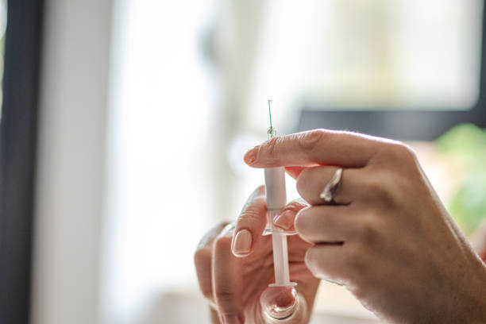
Can u tell how long the gold ring at pixel [331, 187] is
Answer in inches.
Answer:
0.8 inches
At what distance from the camera does the gold ring at pixel [331, 187] appear? Answer in inches.
Answer:
14.6 inches
